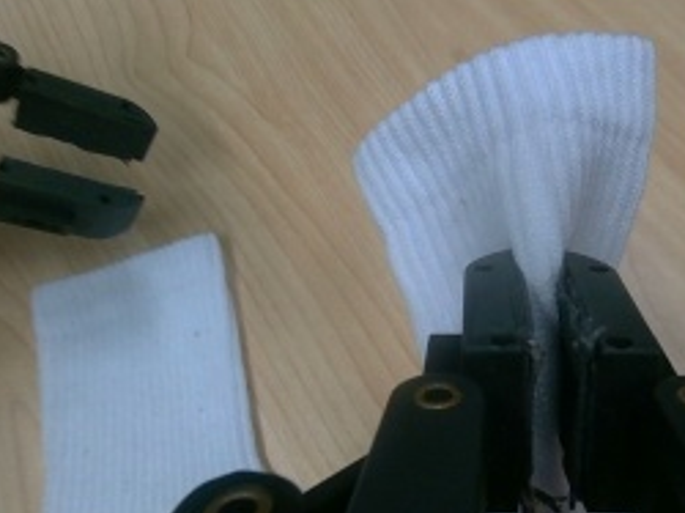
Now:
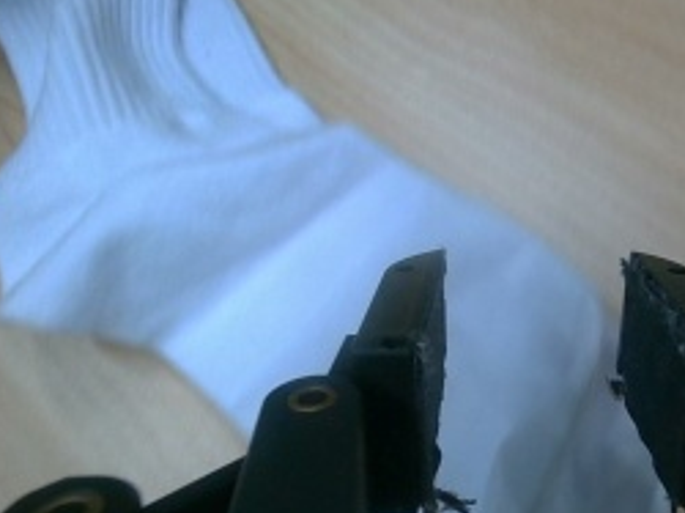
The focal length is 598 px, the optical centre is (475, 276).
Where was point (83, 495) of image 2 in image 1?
on the gripper
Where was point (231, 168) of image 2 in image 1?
out of view
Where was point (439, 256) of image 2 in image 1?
on the gripper
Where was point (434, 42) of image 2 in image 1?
hidden
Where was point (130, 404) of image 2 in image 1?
out of view
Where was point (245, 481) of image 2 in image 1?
on the gripper
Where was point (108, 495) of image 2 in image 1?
on the gripper
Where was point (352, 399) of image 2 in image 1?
on the gripper
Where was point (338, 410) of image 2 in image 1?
on the gripper
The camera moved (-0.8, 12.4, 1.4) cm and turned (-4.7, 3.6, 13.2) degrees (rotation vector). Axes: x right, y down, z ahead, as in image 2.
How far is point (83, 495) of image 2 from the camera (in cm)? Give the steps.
In image 1: it moves with the camera, so can't triangulate
Depth ≈ 5.8 cm
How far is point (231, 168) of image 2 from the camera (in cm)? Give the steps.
In image 1: out of view, so can't triangulate
Depth ≈ 17.8 cm
